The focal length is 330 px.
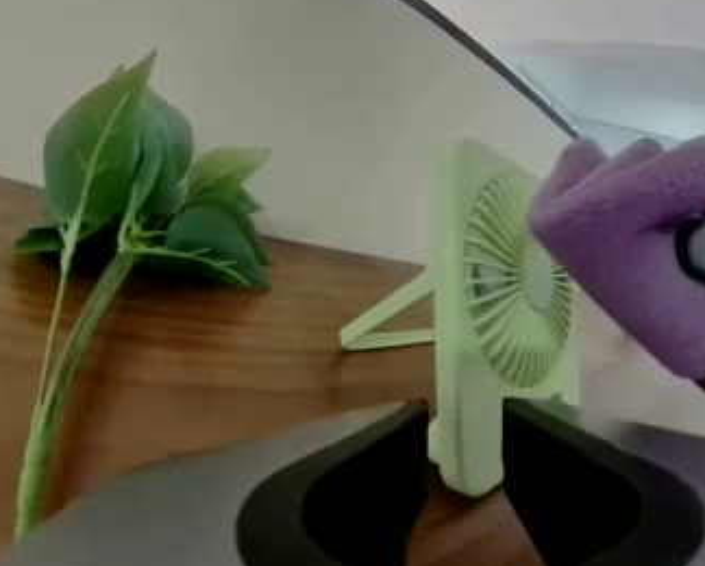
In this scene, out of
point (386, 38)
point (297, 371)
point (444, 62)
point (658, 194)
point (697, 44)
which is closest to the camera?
point (658, 194)

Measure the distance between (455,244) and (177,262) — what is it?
0.155 m

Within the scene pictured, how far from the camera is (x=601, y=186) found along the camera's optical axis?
8.2 cm

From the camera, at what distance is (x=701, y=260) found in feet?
0.247

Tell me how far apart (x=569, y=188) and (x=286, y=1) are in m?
0.268

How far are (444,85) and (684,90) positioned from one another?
356.4 centimetres

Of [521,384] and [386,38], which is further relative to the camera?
[386,38]

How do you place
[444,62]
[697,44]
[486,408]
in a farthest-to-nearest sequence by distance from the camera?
[697,44] → [444,62] → [486,408]

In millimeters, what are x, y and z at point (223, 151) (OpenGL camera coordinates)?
(-89, 83, -216)

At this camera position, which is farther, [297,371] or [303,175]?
[303,175]

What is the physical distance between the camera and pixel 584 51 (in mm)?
1720

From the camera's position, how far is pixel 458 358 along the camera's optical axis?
127 mm

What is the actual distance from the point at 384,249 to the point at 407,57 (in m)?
0.205

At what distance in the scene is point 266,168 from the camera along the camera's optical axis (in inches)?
11.44

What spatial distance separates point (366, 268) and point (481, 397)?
0.716 ft

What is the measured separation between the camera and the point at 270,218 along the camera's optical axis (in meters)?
0.316

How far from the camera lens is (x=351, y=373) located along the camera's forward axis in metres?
0.192

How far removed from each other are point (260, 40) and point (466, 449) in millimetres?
308

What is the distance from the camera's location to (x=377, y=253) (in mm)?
376

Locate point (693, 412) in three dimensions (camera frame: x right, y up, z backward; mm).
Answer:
(349, -162, -222)

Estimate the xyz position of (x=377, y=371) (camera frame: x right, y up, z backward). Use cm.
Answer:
(1.4, -5.3, -20.1)

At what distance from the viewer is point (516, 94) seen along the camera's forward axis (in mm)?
327

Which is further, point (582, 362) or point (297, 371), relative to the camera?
point (582, 362)
